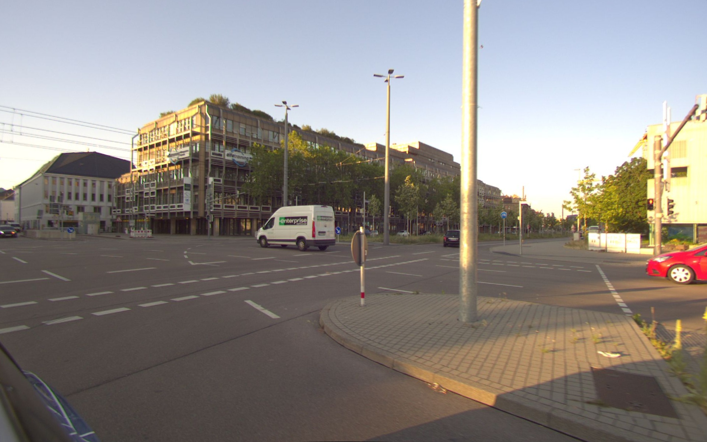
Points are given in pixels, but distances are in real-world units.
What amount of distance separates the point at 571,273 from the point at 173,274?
588 inches

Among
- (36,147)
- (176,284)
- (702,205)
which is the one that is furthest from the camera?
(702,205)

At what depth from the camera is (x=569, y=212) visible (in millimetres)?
35331

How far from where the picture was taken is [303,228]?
2189cm

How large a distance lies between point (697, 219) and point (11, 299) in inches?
2130

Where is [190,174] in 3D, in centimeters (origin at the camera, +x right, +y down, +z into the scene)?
(-2440, -683, 5700)

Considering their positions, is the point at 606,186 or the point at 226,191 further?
the point at 226,191

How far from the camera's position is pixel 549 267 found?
58.1ft

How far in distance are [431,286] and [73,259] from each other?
1471 cm

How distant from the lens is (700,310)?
7.36 meters

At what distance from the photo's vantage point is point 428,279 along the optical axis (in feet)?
39.5

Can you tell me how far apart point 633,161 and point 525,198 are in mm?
66721

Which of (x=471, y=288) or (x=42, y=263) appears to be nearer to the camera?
(x=471, y=288)

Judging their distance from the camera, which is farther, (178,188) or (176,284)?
(178,188)

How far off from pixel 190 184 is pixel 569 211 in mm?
50889

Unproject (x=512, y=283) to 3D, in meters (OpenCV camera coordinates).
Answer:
(5.00, 1.88, 11.17)

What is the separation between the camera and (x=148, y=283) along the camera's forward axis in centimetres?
976

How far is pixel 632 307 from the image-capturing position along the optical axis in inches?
302

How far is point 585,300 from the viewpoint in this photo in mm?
8412

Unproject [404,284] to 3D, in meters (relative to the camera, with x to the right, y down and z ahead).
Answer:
(1.59, 1.80, 10.44)

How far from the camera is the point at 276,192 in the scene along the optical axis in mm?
68029

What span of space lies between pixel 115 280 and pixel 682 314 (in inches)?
511

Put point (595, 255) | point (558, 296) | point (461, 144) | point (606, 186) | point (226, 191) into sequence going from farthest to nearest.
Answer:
1. point (226, 191)
2. point (606, 186)
3. point (595, 255)
4. point (558, 296)
5. point (461, 144)
